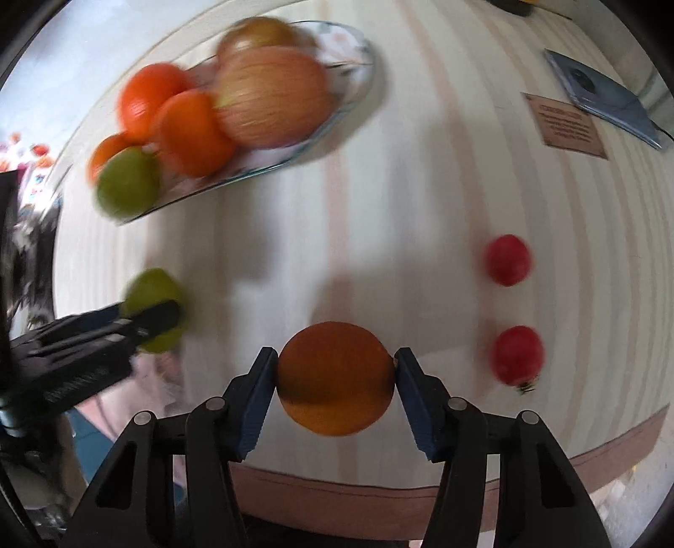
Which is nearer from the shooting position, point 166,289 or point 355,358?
point 355,358

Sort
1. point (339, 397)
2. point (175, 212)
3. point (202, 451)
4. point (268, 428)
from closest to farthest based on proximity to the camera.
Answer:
point (202, 451)
point (339, 397)
point (268, 428)
point (175, 212)

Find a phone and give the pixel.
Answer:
[598,93]

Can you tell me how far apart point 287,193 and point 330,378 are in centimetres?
11.3

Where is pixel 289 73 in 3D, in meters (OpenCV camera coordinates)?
(-0.021, -0.100, 0.090)

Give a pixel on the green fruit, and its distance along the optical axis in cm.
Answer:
(152,291), 12.8 cm

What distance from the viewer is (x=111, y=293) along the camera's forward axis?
210mm

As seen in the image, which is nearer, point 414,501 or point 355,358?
point 355,358

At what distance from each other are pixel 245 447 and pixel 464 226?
0.140 meters

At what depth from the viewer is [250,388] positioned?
0.266 ft

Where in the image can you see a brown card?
[565, 127]

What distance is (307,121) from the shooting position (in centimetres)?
11.2

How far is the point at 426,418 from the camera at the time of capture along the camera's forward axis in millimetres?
70

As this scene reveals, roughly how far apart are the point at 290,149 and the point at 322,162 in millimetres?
25

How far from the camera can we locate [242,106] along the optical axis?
9.9 cm

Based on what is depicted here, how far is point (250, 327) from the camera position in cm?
15.8

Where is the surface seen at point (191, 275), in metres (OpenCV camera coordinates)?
(-0.106, -0.008, 0.172)

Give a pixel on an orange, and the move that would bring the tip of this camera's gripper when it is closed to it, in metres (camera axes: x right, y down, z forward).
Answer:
[335, 380], offset (-0.001, -0.003, -0.038)

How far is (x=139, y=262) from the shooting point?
193mm

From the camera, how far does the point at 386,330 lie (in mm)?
137

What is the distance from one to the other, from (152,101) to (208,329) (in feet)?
0.581
